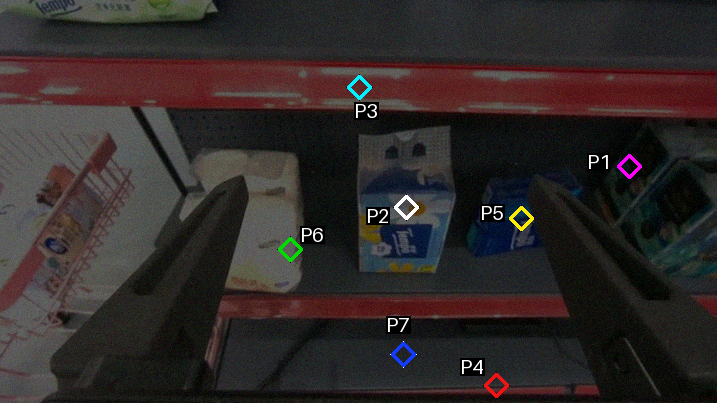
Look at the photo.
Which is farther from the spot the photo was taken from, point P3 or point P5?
point P5
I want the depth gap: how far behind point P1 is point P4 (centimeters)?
around 20.6cm
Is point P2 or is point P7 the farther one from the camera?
point P7
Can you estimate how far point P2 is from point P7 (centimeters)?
around 56.3cm
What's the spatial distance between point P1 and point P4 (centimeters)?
around 57.0cm
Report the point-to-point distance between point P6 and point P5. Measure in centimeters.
around 37.2cm
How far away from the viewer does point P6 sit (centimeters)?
around 56.3cm
